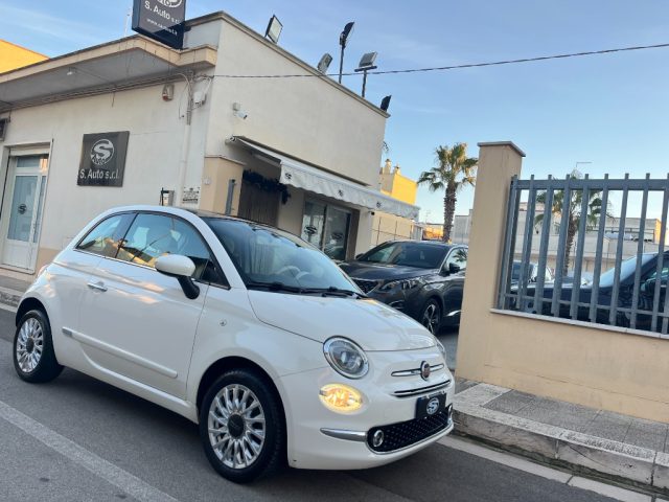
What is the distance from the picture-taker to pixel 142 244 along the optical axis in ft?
14.5

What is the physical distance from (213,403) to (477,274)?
143 inches

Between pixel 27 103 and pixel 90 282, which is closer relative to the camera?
pixel 90 282

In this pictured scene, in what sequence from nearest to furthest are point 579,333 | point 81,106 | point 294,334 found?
point 294,334 < point 579,333 < point 81,106

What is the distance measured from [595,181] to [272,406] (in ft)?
13.6

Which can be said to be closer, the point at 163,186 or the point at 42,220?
the point at 163,186

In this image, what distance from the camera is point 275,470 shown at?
320 centimetres

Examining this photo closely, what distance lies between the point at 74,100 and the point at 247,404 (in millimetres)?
11620

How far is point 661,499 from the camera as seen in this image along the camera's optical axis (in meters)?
3.79

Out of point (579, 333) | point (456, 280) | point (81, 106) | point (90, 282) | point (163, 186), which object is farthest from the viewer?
point (81, 106)

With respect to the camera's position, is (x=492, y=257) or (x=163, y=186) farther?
(x=163, y=186)

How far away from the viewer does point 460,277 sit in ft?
28.5

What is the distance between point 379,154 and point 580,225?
9.32m

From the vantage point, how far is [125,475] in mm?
3299

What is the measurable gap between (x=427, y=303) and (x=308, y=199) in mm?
5316

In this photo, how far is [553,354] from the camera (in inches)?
220

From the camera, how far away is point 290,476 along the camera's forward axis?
11.4ft

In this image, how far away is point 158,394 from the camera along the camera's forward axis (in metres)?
3.82

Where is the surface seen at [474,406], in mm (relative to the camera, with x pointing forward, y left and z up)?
(4938, -1245, -1385)

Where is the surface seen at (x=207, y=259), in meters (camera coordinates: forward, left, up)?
(3.88, 0.89, -0.06)

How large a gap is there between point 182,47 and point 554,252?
772 cm

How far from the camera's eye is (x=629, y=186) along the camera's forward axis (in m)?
5.36

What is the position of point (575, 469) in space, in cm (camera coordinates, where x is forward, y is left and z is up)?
(414, -180, -163)
